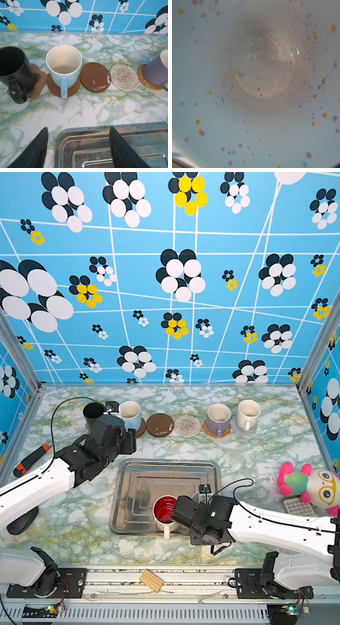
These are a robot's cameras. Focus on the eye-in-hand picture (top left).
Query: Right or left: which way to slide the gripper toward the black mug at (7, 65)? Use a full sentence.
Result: To center on the black mug at (7, 65), the arm must translate left.
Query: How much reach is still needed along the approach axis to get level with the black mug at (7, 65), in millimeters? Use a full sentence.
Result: Only counting the approach direction, the black mug at (7, 65) is forward of the fingertip plane by 185 mm.
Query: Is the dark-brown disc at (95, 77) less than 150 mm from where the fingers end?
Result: No.
